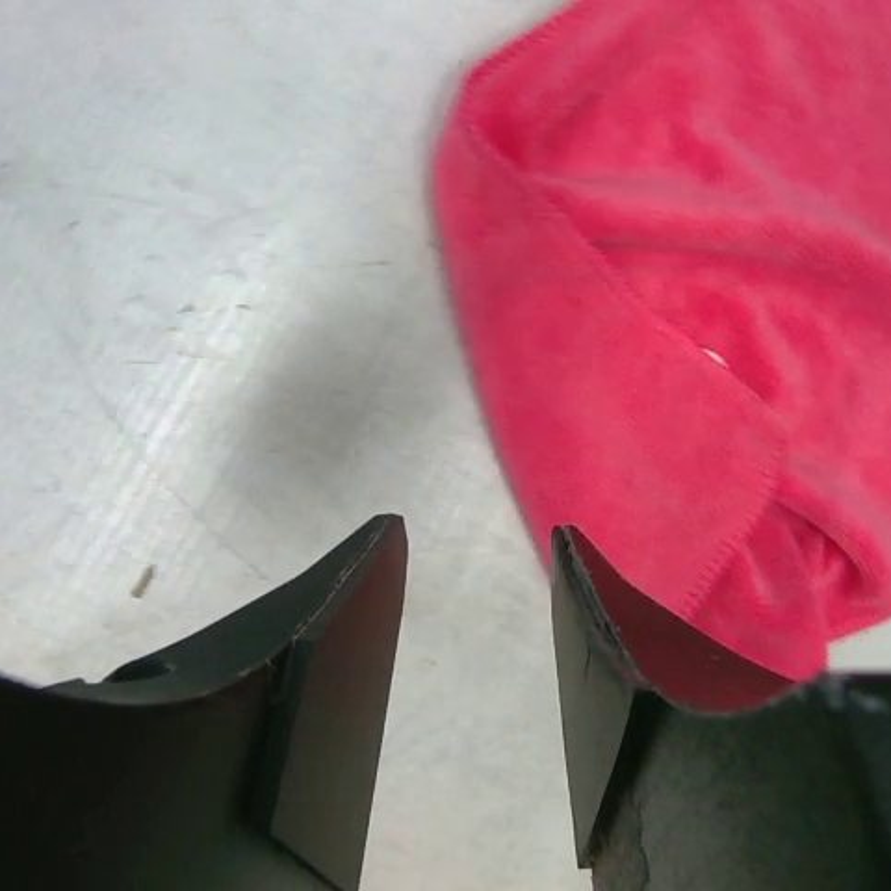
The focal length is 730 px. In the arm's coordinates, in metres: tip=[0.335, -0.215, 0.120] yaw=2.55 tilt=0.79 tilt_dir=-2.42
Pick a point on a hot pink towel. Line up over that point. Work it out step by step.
Hot pink towel: at (765, 240)
Going straight down, the gripper lands at: (411, 461)
Offset right in the image ~ 0.130 m
Offset up in the image ~ 0.080 m
Image right, in the arm's axes = (cos(yaw), sin(yaw)) = (cos(2.55), sin(2.55)) = (-0.830, 0.558)
Image up, in the arm's axes = (-sin(yaw), cos(yaw)) = (-0.558, -0.830)
Move = offset right * image right + offset up * image up = 0.130 * (-0.830, 0.558) + 0.080 * (-0.558, -0.830) = (-0.153, 0.006) m
Target = tip + move = (0.335, -0.215) + (-0.153, 0.006) = (0.182, -0.209) m
Length of the move = sqrt((-0.153)**2 + 0.006**2) = 0.153 m
Lined up before moving (within 0.02 m)? 0.153 >= 0.02, so no
